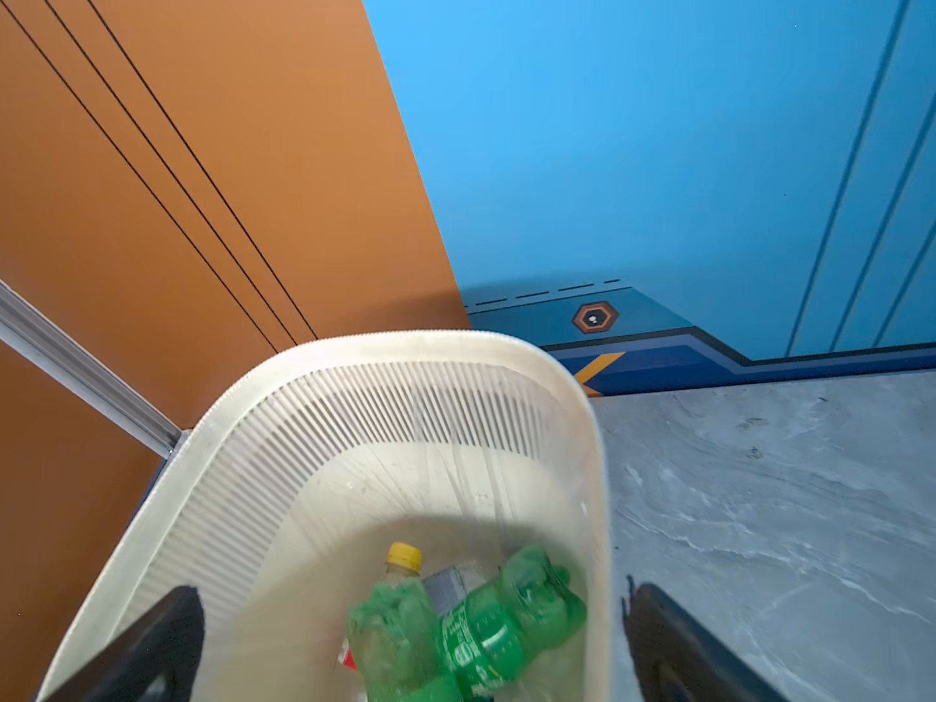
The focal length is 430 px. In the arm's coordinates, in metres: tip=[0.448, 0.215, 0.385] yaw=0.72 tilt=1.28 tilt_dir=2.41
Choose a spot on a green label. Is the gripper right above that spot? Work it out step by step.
Green label: pixel (481, 681)
Where the gripper would land: below the picture
Offset right in the picture ≈ -0.045 m
Offset up in the picture ≈ 0.035 m
Picture right, in the arm's axes = (cos(yaw), sin(yaw)) = (cos(0.72), sin(0.72)) = (0.752, 0.659)
Picture up, in the arm's axes = (-sin(yaw), cos(yaw)) = (-0.659, 0.752)
Move = offset right × picture right + offset up × picture up = -0.045 × (0.752, 0.659) + 0.035 × (-0.659, 0.752) = (-0.057, -0.003) m
Target = tip + move = (0.448, 0.215) + (-0.057, -0.003) = (0.391, 0.212) m
Length of the move = √((-0.057)² + (-0.003)²) = 0.057 m
Lined up (within 0.02 m)? 0.057 ≥ 0.02, so no
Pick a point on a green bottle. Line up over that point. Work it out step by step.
Green bottle: pixel (519, 616)
Where the gripper would land: below the picture
Offset right in the picture ≈ -0.009 m
Offset up in the picture ≈ 0.065 m
Picture right, in the arm's axes = (cos(yaw), sin(yaw)) = (cos(0.72), sin(0.72)) = (0.752, 0.659)
Picture up, in the arm's axes = (-sin(yaw), cos(yaw)) = (-0.659, 0.752)
Move = offset right × picture right + offset up × picture up = -0.009 × (0.752, 0.659) + 0.065 × (-0.659, 0.752) = (-0.050, 0.043) m
Target = tip + move = (0.448, 0.215) + (-0.050, 0.043) = (0.398, 0.258) m
Length of the move = √((-0.050)² + 0.043²) = 0.066 m
Already lined up (within 0.02 m)? 0.066 ≥ 0.02, so no
